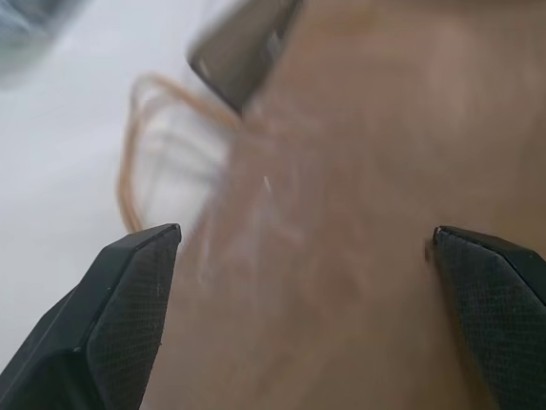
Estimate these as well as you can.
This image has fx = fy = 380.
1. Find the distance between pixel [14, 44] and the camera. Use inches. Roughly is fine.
14 inches
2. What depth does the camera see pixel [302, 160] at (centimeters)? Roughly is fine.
12 centimeters
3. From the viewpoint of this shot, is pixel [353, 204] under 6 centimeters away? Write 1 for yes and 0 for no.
0
